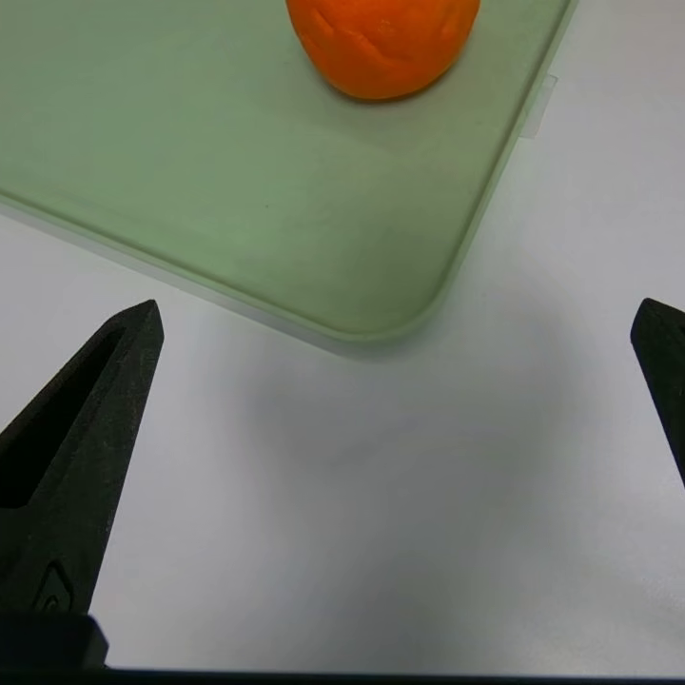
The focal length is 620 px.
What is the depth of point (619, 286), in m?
0.23
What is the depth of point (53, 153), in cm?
29.3
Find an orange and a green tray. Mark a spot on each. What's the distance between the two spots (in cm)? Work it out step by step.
Orange: at (383, 44), depth ≈ 21.5 cm
Green tray: at (157, 162), depth ≈ 28.0 cm
Gap across the image ≈ 10.1 cm
Depth gap = 28.0 - 21.5 = 6.5 cm
Total distance = √(gap across the image² + depth gap²) = √(10.1² + 6.5²) = 12.0 cm
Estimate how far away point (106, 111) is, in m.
0.29
